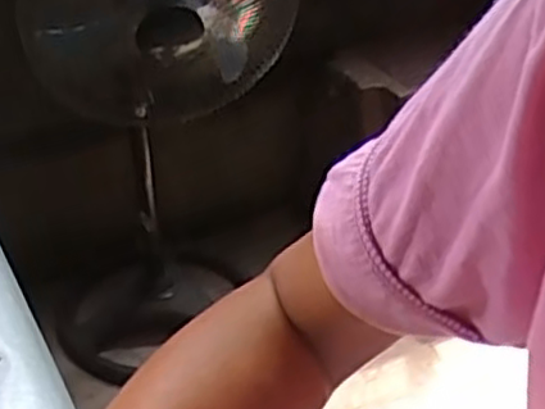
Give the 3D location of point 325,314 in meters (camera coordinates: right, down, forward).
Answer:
(0.022, 0.047, 0.360)

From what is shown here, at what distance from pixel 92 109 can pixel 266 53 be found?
30.5 centimetres

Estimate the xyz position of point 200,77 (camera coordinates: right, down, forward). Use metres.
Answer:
(-0.120, -0.210, 1.397)

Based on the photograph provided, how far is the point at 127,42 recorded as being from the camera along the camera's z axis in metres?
1.280

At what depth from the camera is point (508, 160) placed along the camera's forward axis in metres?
0.254

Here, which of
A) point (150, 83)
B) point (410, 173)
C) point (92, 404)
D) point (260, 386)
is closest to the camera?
point (410, 173)

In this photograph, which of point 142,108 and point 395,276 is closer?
point 395,276

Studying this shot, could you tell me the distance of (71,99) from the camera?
135.6 centimetres

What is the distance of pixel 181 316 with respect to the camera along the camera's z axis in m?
1.752

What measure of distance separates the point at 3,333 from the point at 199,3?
2.835 ft

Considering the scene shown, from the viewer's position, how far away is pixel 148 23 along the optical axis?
1.266 m

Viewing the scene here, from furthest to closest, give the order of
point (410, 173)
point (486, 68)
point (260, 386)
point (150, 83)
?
point (150, 83) → point (260, 386) → point (410, 173) → point (486, 68)

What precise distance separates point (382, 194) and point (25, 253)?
155.7cm

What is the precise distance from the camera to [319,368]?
0.372 meters

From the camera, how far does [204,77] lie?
1.403m

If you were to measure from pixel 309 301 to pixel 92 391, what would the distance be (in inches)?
52.08

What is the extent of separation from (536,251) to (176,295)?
1528 mm

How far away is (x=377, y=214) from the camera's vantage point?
0.308 m

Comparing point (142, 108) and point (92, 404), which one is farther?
point (92, 404)

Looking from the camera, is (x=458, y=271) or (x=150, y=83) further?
(x=150, y=83)

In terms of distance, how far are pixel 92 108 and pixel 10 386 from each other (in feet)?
3.251

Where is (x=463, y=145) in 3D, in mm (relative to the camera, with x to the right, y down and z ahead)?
(59, -18, 274)

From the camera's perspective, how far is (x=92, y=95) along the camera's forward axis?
1353mm
